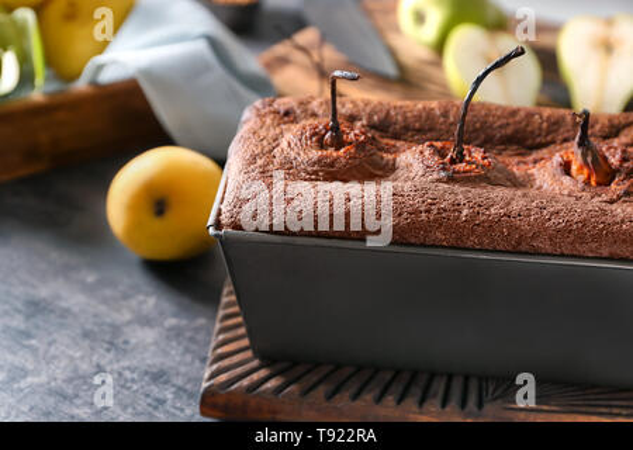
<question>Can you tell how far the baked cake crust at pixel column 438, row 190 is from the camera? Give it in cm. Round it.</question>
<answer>49 cm</answer>
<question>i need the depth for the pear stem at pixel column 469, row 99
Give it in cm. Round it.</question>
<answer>50 cm</answer>
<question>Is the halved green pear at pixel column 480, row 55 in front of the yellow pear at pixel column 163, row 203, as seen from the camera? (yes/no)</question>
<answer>No</answer>
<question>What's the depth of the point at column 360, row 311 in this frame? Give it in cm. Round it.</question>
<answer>52 cm</answer>
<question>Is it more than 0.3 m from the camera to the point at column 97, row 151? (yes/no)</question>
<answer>Yes</answer>
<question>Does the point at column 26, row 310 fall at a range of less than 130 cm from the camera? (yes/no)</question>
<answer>Yes</answer>
